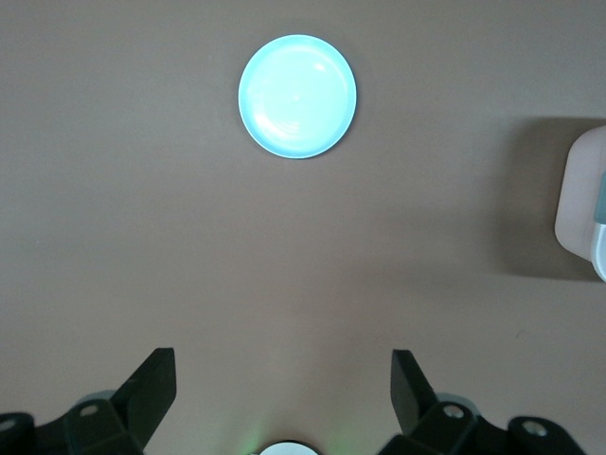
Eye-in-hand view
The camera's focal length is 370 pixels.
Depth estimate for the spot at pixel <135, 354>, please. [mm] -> around 698 mm
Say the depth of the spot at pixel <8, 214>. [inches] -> around 26.2 in
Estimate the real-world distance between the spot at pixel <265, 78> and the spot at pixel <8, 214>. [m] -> around 0.530 m
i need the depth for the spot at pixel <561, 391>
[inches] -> around 25.4 in
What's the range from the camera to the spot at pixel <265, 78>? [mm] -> around 580 mm
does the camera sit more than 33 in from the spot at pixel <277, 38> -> no
